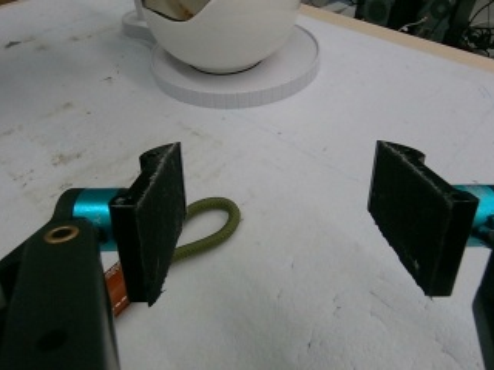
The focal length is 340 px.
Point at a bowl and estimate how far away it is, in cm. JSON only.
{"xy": [221, 34], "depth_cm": 25.1}
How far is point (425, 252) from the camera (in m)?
0.082
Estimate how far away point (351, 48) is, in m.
0.357
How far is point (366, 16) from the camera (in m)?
1.429
